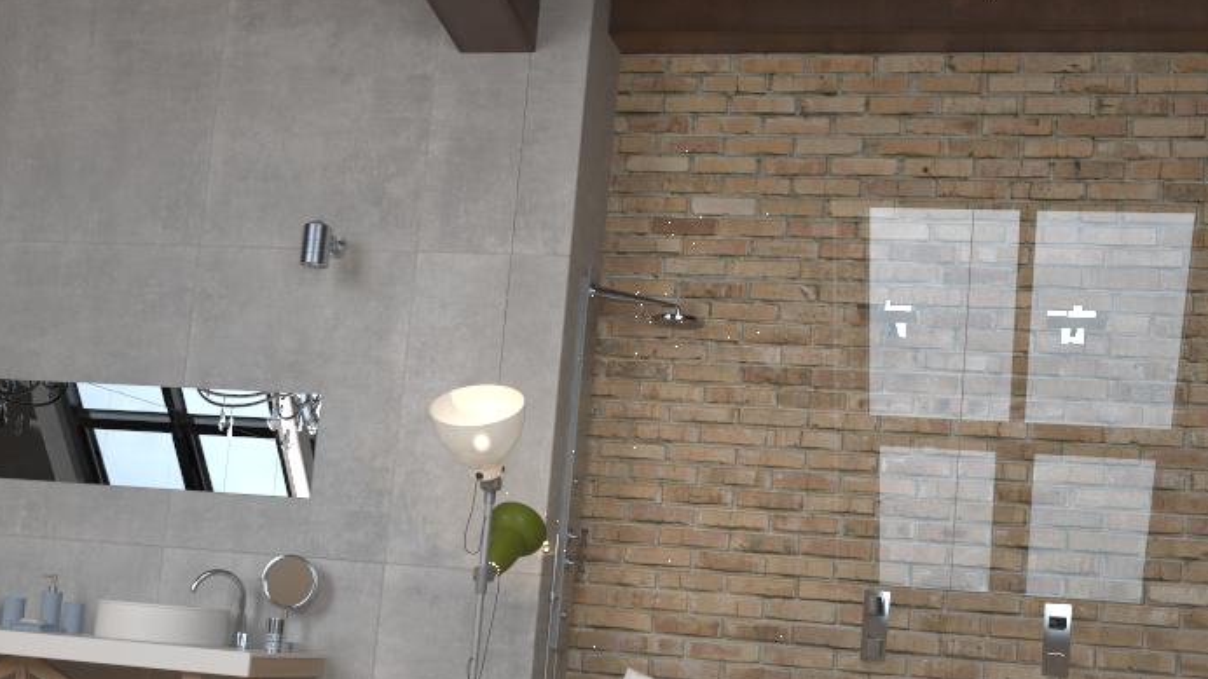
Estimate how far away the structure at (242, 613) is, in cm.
544.0
